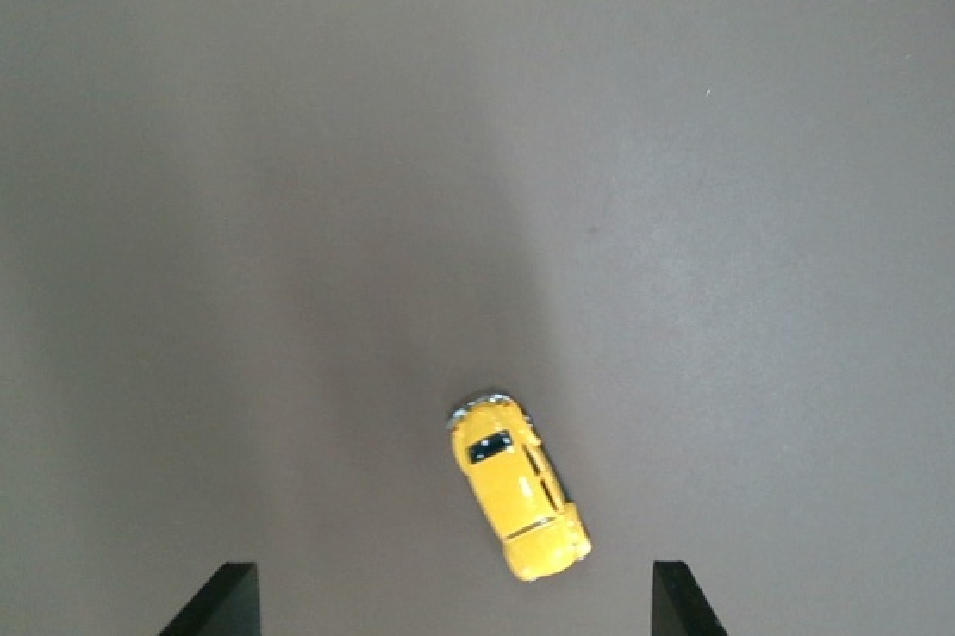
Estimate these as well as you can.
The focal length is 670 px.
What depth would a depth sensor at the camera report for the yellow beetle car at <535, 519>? 360 millimeters.
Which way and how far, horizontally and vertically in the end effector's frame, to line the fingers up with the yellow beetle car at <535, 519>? Right 29 millimeters, down 63 millimeters.
